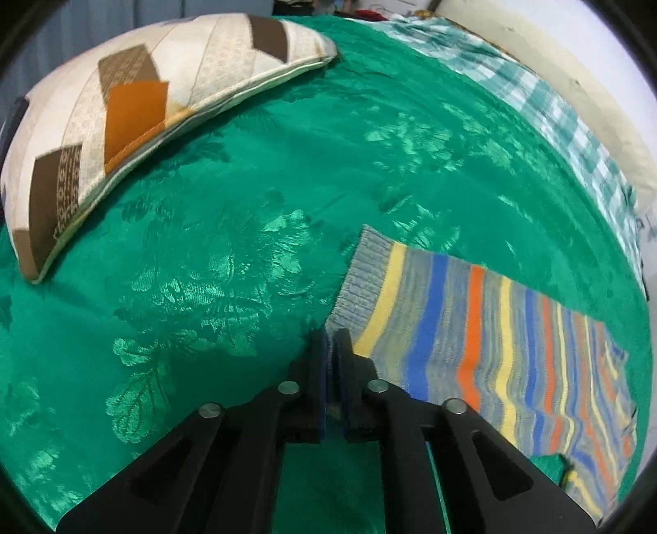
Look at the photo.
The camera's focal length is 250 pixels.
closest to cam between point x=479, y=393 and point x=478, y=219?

Point x=479, y=393

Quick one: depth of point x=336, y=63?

Around 26.2 cm

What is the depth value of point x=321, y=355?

Around 8.9 cm

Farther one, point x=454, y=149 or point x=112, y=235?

Point x=454, y=149

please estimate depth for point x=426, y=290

Around 12.5 cm

